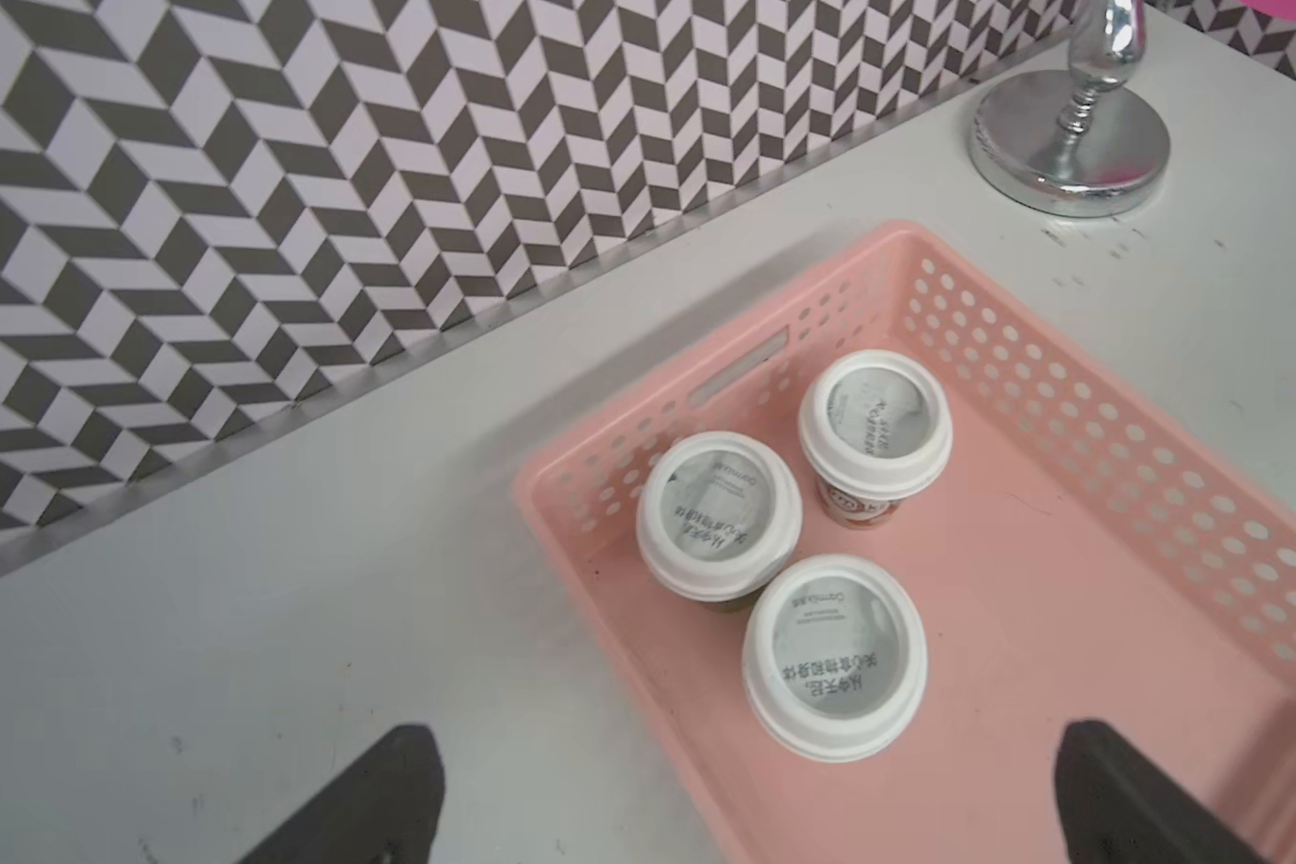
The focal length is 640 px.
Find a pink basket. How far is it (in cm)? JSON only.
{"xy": [1124, 593], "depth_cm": 33.0}
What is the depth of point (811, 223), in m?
0.493
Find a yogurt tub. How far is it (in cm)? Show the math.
Location: (874, 406)
Opposite edges: (850, 353), (902, 500)
Size in the image = sqrt((902 - 850)**2 + (500 - 353)**2) = 156 px
Real size ~ 7.0 cm
Depth = focal length * real size / size in the image = 640 * 7.0 / 156 = 28.7 cm
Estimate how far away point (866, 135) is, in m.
0.572
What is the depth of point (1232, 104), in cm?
55.4
